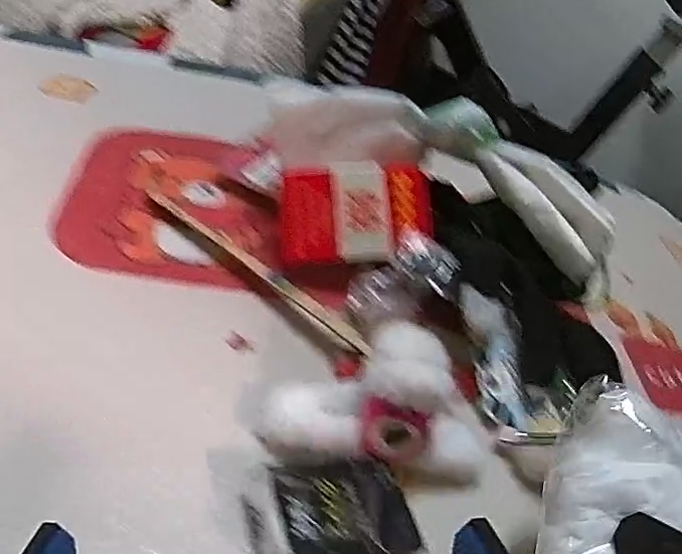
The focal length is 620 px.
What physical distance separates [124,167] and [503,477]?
1.028 ft

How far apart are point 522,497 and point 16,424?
0.245 m

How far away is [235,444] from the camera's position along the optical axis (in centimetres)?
26.4

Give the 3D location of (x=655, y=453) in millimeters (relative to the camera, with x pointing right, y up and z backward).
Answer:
(119, -61, -203)

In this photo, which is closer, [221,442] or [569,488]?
[569,488]

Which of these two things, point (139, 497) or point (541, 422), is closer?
point (139, 497)

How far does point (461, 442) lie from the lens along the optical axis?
0.284m

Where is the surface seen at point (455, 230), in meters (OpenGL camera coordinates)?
(0.072, 0.030, -0.385)

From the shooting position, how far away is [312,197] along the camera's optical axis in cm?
35.8

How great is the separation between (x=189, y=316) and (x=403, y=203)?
14.2 cm

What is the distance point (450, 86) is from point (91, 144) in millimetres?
902

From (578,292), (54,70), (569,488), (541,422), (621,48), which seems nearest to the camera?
(569,488)

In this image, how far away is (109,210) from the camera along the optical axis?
1.198ft

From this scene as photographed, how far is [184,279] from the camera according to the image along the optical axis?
1.107 feet

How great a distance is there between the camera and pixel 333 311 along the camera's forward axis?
0.356 metres

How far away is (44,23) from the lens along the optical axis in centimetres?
78.5

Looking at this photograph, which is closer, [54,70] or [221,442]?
[221,442]

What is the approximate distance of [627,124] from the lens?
1284mm

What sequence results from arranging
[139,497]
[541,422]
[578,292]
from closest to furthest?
[139,497]
[541,422]
[578,292]

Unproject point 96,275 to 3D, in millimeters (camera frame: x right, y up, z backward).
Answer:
(-131, 3, -317)

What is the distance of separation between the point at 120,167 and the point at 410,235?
20.6 centimetres

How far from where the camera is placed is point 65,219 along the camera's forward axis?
347 mm

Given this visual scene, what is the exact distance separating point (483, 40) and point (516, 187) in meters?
1.205
